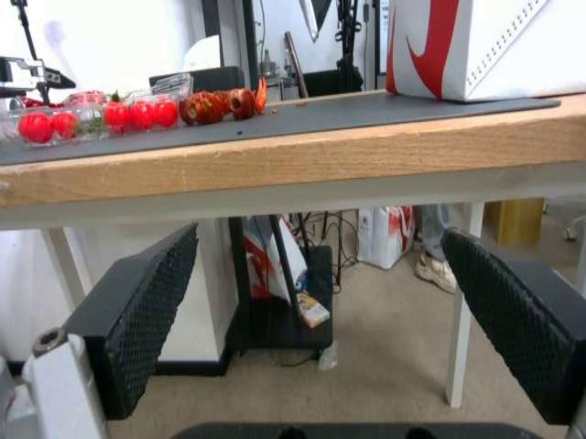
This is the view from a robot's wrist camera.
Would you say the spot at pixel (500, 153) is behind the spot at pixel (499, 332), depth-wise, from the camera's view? yes
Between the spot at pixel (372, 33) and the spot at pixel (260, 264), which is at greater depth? spot at pixel (372, 33)
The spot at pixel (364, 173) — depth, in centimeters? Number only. 19.6
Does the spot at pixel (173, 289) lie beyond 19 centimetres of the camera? no
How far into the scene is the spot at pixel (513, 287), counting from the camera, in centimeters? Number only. 8.5
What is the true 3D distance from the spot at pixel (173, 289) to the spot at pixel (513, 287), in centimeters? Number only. 10.5
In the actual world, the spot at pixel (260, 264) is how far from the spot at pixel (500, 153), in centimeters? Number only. 111.6
